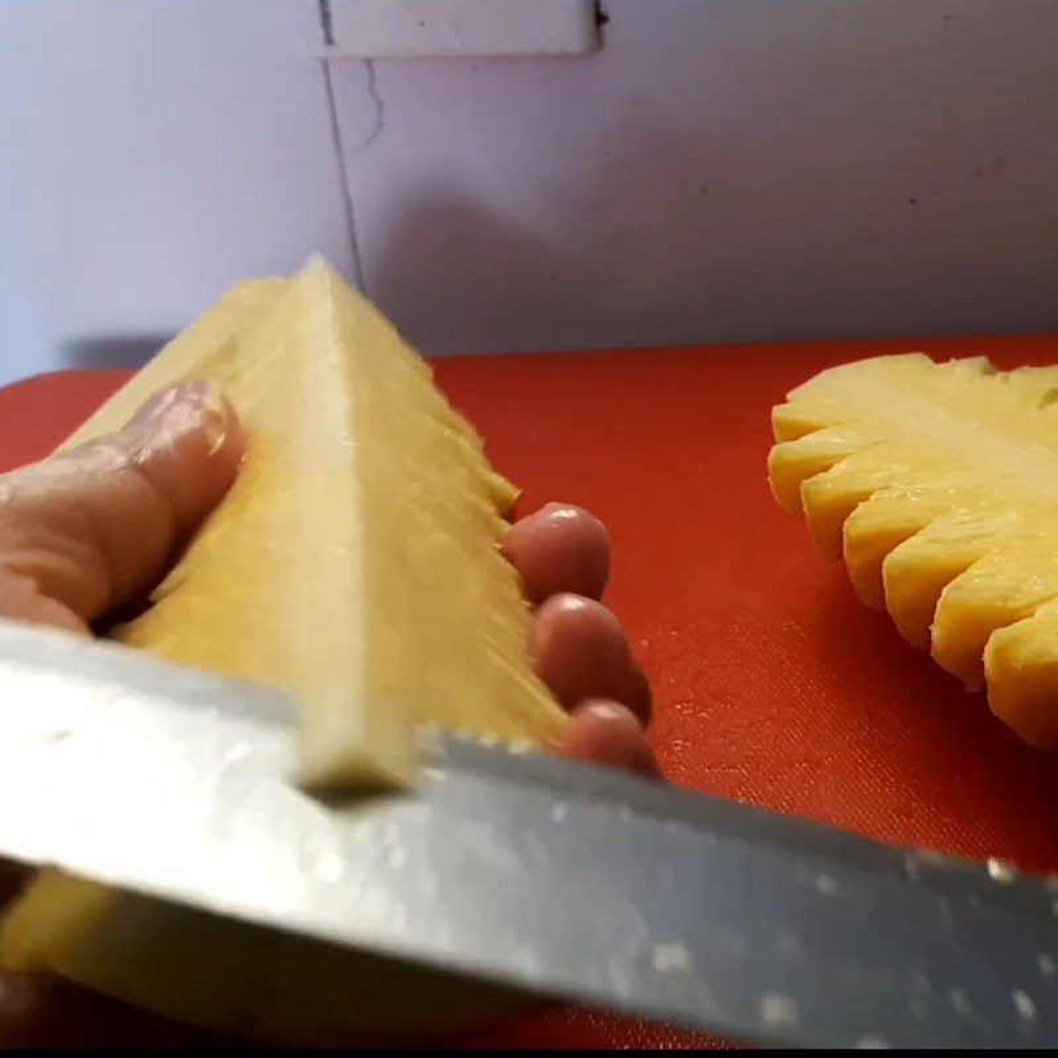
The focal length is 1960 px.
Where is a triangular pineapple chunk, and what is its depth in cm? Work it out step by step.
Location: (344, 538)
Edges: (245, 284), (411, 776)
Apparent size = √((411 − 245)² + (776 − 284)²) = 519 px
Physical size ≈ 8.5 cm
Distance from the camera = focal length × physical size ÷ apparent size = 1960 × 8.5 ÷ 519 = 32.1 cm
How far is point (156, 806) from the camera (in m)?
0.259
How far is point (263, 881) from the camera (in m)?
0.251
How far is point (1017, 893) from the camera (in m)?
0.259
